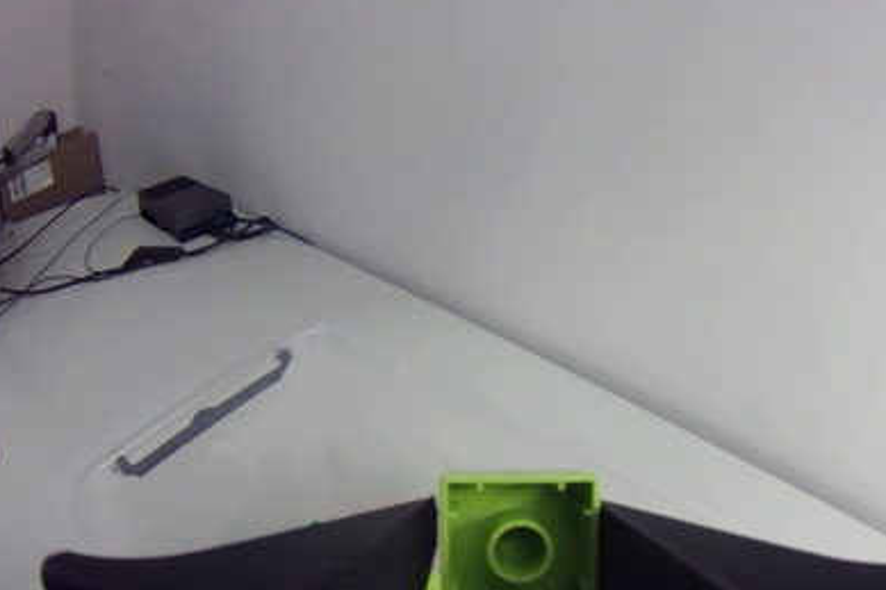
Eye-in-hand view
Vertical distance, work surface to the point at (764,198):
25.1 cm.
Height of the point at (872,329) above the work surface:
18.4 cm.
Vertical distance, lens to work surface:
34.8 cm.
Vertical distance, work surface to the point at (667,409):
0.0 cm.
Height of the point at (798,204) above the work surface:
25.8 cm.
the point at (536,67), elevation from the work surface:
31.1 cm.
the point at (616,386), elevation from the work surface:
0.0 cm.
